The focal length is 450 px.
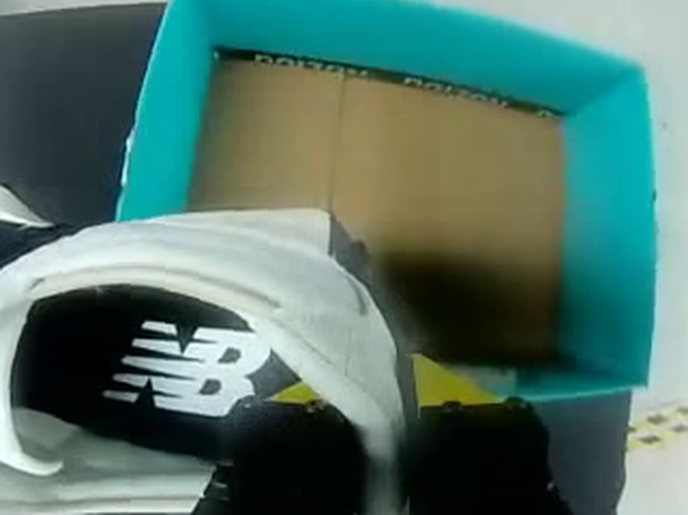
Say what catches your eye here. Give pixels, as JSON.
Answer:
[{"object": "shoe", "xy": [127, 359]}]

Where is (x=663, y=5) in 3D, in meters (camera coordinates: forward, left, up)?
(1.387, -1.394, 1.066)

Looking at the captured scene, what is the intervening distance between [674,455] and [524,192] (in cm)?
166.3

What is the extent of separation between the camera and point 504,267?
449mm

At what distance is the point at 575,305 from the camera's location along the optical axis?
421 mm

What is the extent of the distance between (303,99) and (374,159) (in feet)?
0.307

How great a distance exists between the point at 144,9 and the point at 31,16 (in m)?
0.171

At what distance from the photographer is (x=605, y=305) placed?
371 millimetres

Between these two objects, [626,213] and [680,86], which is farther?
[680,86]

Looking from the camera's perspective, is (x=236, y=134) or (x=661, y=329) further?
(x=661, y=329)

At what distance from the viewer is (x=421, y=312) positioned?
440 millimetres

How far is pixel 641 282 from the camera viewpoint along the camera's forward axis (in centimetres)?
32.0

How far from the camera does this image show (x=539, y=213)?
1.492 ft

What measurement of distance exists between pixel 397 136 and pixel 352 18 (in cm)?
14.4

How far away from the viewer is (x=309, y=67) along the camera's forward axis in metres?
0.431

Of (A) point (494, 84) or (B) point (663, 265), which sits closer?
(A) point (494, 84)

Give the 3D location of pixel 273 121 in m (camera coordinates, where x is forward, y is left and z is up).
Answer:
(0.430, 0.072, 0.132)

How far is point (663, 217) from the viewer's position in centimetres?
134.5
